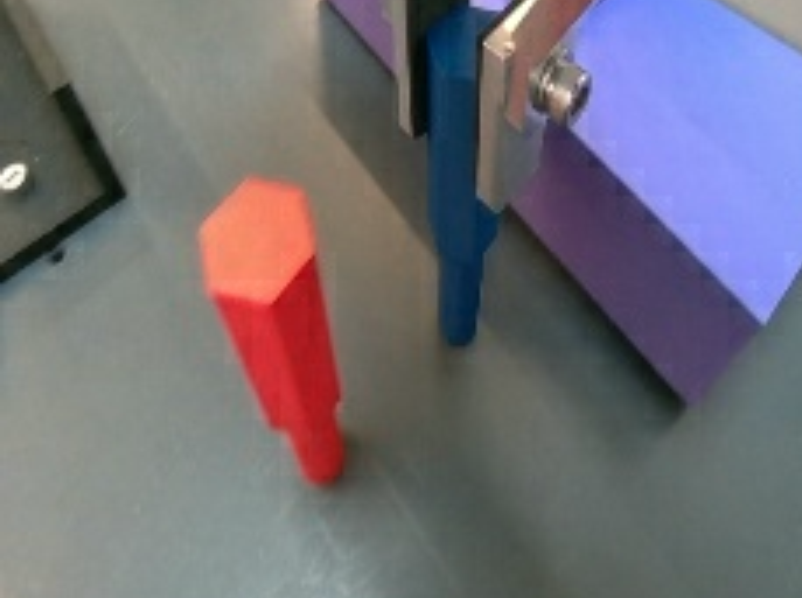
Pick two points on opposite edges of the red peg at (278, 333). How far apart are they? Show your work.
True size ≈ 2.0 cm
Endpoints: (231, 341), (328, 325)
Size in pixels = √((328 − 231)² + (341 − 325)²) = 98 px
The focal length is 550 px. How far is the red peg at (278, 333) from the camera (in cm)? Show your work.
Depth = focal length × true size / size in pixels = 550 × 2.0 / 98 = 11.2 cm
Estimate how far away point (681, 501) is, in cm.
18.7
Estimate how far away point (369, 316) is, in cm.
21.0
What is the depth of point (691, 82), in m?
0.195
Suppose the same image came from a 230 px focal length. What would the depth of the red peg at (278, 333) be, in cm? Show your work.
Depth = focal length × true size / size in pixels = 230 × 2.0 / 98 = 4.7 cm
